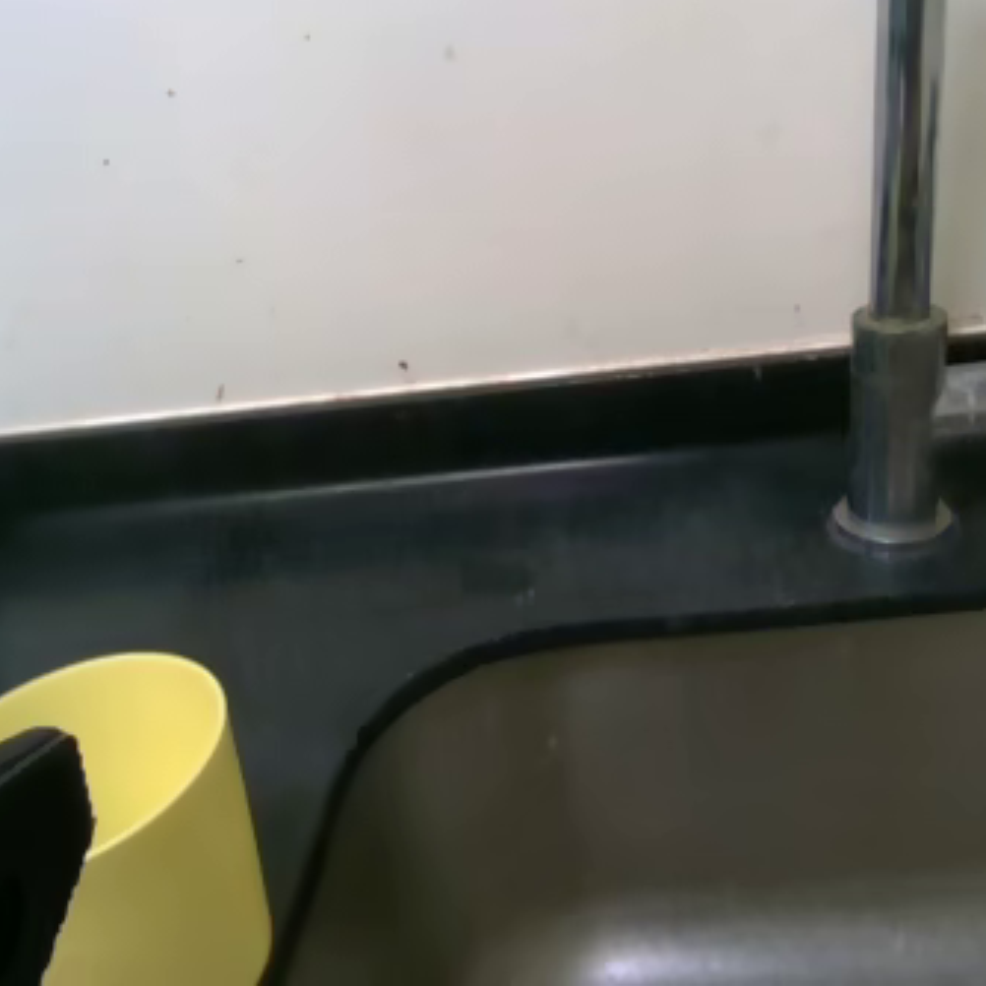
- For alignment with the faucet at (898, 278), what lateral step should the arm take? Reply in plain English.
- That's 11.0 cm to the right.
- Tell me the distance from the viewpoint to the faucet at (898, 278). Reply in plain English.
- Its depth is about 36.3 cm.
